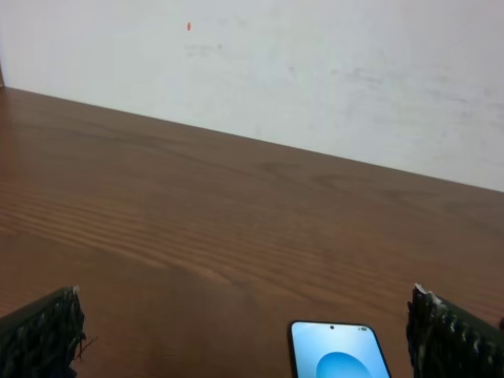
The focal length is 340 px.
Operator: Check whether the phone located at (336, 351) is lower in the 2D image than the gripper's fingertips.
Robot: Yes.
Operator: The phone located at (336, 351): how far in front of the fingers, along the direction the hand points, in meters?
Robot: It's 0.117m.
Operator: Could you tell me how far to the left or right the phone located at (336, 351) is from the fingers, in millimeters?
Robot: 69mm to the right, roughly.
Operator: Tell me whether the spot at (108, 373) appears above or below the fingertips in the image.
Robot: The spot at (108, 373) appears below the fingertips in the image.
